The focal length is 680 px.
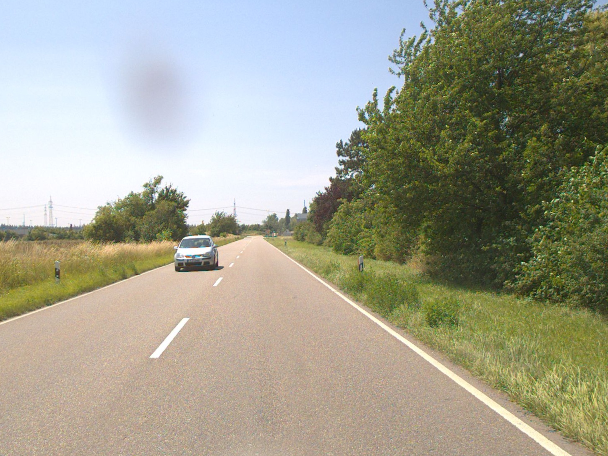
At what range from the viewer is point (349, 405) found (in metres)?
6.22

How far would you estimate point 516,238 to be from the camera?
19372 millimetres

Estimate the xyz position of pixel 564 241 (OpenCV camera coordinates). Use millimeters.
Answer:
(5841, 292, 15467)

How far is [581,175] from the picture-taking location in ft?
58.7

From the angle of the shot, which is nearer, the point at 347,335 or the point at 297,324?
the point at 347,335

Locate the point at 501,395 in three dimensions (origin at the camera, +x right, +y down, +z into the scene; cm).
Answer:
(191, 155, 663)

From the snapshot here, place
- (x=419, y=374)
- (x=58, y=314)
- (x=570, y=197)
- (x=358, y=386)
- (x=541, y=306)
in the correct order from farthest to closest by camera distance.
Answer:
1. (x=570, y=197)
2. (x=541, y=306)
3. (x=58, y=314)
4. (x=419, y=374)
5. (x=358, y=386)

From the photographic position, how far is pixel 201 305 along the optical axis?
14670mm

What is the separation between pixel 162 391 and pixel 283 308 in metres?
7.66

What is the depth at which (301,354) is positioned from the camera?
28.9 ft

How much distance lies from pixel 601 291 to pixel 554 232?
2.84 metres

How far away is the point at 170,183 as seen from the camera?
67.7 m

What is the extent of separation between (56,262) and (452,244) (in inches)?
573

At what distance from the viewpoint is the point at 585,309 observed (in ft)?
46.5

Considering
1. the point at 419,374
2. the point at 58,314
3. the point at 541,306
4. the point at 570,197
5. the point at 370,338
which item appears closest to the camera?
the point at 419,374

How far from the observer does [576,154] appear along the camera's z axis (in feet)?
64.5

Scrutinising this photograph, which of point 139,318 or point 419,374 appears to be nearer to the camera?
point 419,374

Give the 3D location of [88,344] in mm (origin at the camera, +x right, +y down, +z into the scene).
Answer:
(-3071, 1584, 9551)

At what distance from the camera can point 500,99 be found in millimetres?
22652

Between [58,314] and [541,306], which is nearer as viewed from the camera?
[58,314]

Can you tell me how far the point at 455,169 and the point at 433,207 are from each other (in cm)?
313

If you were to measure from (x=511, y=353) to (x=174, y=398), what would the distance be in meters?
4.03

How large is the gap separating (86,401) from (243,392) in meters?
1.48
